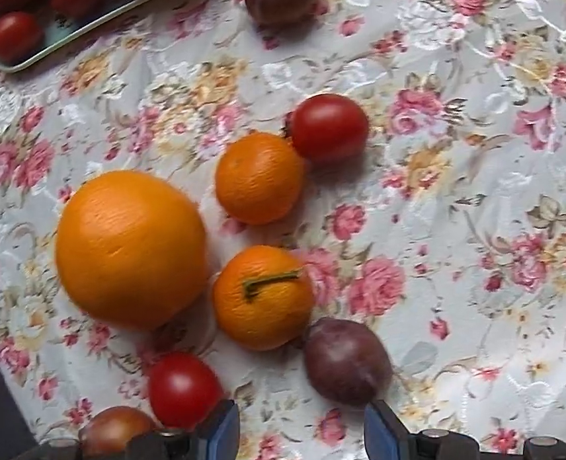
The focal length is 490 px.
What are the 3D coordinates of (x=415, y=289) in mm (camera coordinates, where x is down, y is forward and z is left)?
(26, 214, -59)

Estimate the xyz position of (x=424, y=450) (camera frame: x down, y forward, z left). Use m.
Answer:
(0.045, 0.091, -0.029)

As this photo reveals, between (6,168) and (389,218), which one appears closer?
(389,218)

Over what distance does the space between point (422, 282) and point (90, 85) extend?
0.696 feet

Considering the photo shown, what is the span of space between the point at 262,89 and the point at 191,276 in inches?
4.25

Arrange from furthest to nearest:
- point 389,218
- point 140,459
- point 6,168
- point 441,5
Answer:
point 6,168 → point 441,5 → point 389,218 → point 140,459

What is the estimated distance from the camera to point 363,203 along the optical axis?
22.6 centimetres

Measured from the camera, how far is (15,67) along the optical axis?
269 mm

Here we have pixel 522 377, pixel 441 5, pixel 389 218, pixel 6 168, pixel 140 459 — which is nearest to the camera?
pixel 140 459

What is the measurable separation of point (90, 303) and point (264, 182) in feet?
0.282

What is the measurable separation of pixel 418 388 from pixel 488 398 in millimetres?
33

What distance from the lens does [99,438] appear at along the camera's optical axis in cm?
19.2

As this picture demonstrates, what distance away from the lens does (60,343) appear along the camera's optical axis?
0.236 m

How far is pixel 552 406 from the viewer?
17.9cm

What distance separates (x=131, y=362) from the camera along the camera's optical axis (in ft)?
0.746

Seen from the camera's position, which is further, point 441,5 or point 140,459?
point 441,5

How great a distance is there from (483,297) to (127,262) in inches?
6.00

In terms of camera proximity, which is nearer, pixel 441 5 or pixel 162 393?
pixel 162 393

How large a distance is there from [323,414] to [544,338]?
109 millimetres

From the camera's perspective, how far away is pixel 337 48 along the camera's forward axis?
9.67 inches

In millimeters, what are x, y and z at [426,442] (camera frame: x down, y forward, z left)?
(43, 91, -29)

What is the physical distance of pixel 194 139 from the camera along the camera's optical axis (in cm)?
24.7

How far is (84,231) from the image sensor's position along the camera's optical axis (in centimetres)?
18.2
